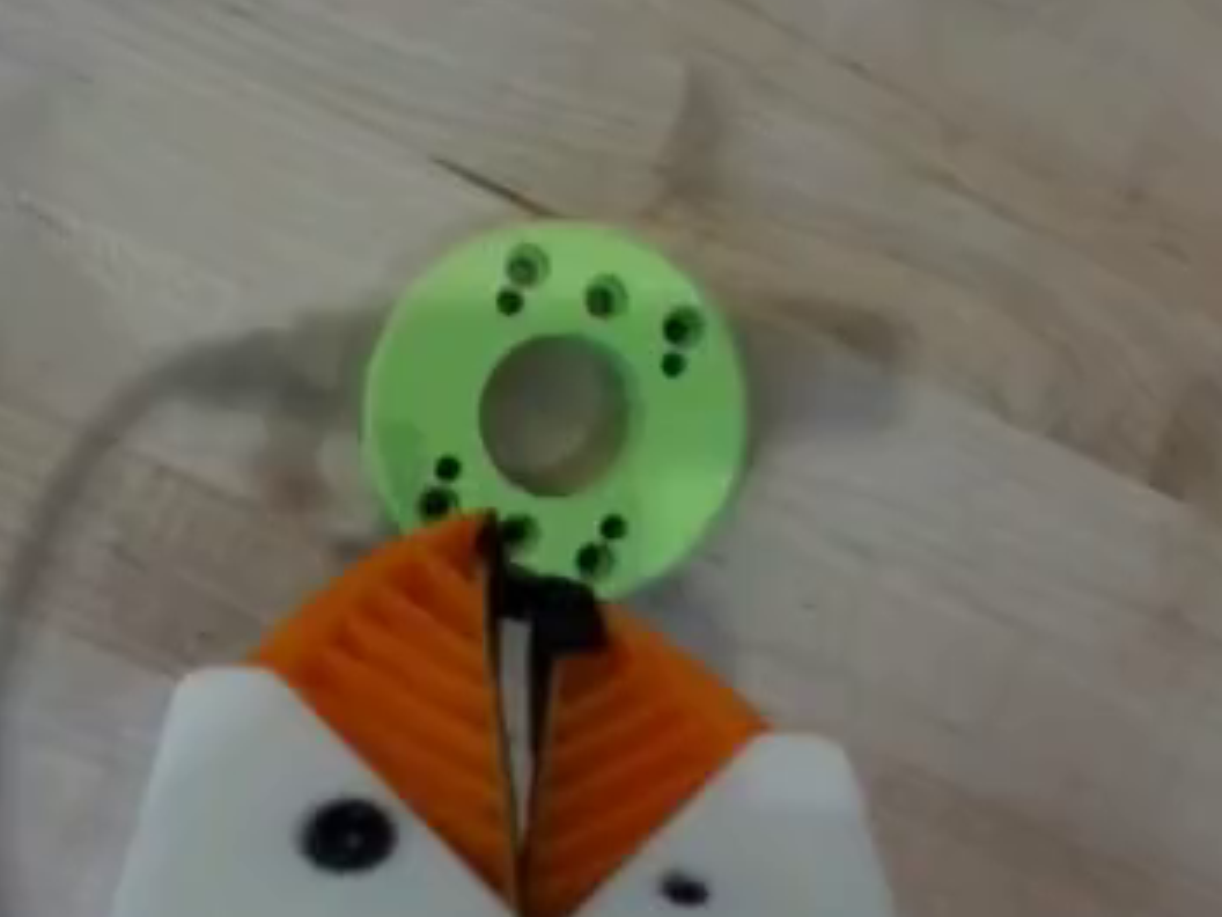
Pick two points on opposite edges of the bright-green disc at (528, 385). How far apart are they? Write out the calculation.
True size ≈ 8.6 cm
Endpoints: (382, 336), (744, 459)
Apparent size = sqrt((744 - 382)^2 + (459 - 336)^2) = 382 px
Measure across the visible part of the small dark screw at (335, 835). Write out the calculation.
True size ≈ 1.0 cm
Endpoints: (303, 835), (394, 835)
Apparent size = 394 - 303 = 91 px
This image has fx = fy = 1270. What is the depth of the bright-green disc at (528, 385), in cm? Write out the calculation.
Distance = focal length * true size / apparent size = 1270 * 8.6 / 382 = 28.6 cm
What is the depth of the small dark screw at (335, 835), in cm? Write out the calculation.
Distance = focal length * true size / apparent size = 1270 * 1.0 / 91 = 14.0 cm
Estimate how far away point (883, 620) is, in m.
0.319
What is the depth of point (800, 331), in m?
0.311
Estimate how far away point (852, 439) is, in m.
0.314
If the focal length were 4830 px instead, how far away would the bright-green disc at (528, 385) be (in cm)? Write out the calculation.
Distance = focal length * true size / apparent size = 4830 * 8.6 / 382 = 108.7 cm
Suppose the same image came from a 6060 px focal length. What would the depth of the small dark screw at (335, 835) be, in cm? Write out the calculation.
Distance = focal length * true size / apparent size = 6060 * 1.0 / 91 = 66.6 cm
